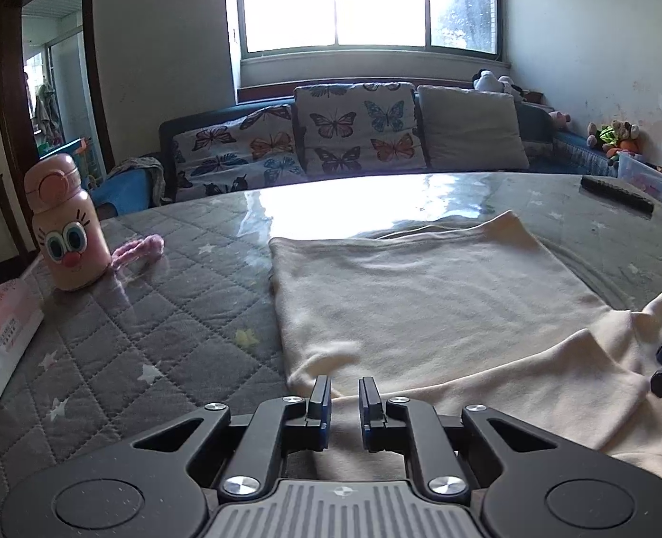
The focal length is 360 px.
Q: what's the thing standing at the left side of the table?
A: It's a pink bottle with a cartoon face on it.
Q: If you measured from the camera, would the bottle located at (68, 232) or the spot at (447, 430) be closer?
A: spot at (447, 430)
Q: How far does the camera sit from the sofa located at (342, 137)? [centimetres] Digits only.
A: 165.4
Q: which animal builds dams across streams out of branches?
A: Beavers build dams out of branches.
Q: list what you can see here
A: There's a cloth on a table, a pink bottle, a dark remote-like object, a sofa with cushions, some soft toys and a window.
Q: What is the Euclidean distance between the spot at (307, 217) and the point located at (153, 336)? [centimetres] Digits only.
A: 24.0
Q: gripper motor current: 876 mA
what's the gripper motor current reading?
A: The gripper motor current is 876 mA.
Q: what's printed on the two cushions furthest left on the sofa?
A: They have butterflies printed on them.
